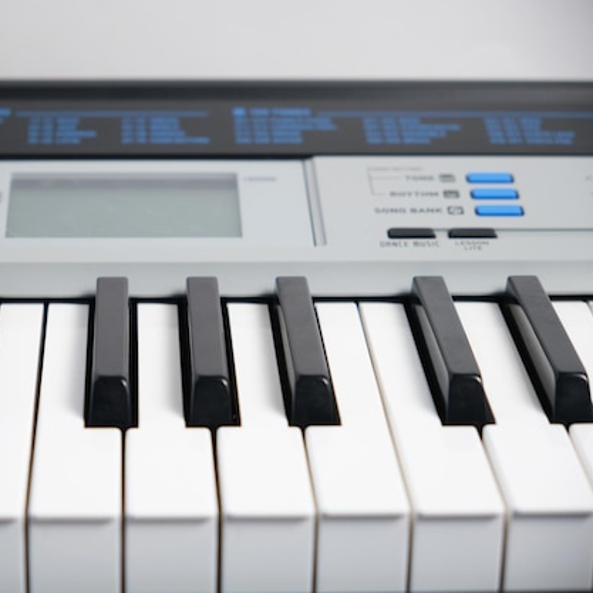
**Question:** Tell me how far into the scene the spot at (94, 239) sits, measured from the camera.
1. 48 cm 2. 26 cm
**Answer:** 1

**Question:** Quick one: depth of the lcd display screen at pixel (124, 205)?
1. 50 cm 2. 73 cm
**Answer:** 1

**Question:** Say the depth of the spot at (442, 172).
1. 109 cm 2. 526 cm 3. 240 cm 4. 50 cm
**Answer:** 4

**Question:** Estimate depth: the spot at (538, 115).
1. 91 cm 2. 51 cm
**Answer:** 2

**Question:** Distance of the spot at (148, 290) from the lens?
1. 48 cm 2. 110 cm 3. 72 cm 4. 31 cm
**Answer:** 1

